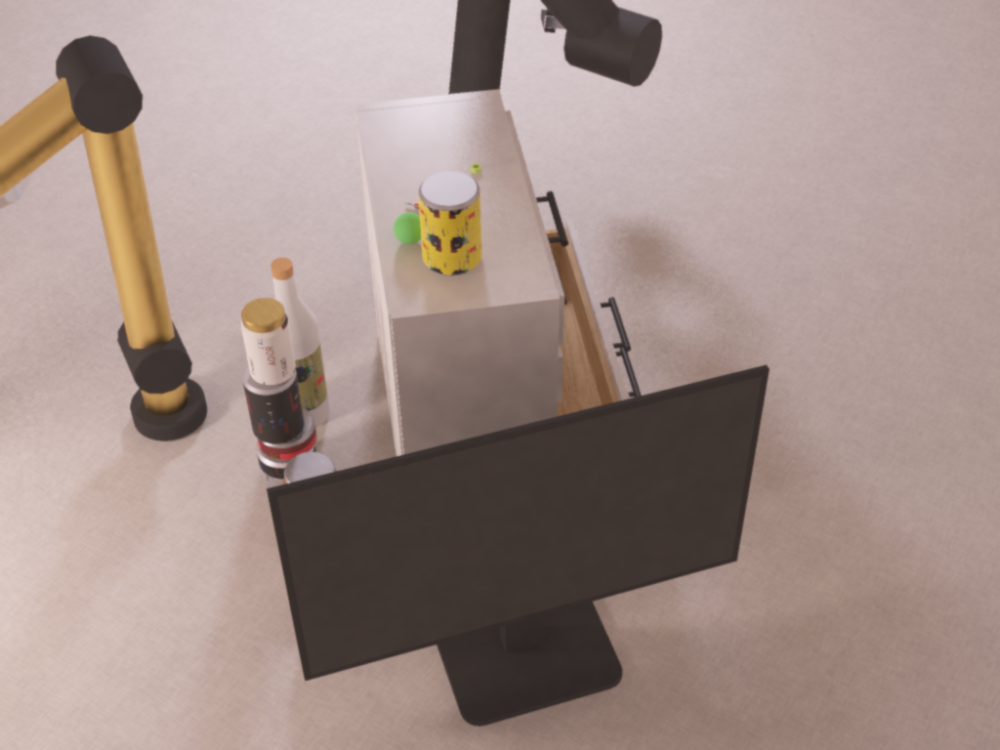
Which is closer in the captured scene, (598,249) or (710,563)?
(710,563)

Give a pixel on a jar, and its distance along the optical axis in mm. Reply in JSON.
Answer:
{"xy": [268, 341], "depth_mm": 1895}

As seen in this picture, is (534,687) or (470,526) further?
(534,687)

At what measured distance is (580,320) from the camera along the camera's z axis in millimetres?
2141

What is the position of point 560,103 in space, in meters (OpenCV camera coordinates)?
(0.117, -0.528, 2.791)

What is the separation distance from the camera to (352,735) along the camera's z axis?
1.82 metres

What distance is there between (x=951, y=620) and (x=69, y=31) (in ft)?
6.94

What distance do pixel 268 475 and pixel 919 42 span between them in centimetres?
167.3

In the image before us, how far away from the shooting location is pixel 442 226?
1.71 meters

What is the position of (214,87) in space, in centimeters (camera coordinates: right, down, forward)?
(-56.5, -56.9, 284.5)

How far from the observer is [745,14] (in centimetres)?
300.8

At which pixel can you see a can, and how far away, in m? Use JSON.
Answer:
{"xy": [273, 409], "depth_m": 1.976}

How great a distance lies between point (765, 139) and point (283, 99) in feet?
3.06

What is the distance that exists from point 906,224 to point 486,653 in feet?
3.77

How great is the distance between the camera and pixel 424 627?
1.78 m

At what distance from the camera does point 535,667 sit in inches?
73.94

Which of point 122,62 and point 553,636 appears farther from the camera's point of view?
point 553,636

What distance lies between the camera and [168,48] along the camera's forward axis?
2947 mm

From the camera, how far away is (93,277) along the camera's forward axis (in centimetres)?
244.8
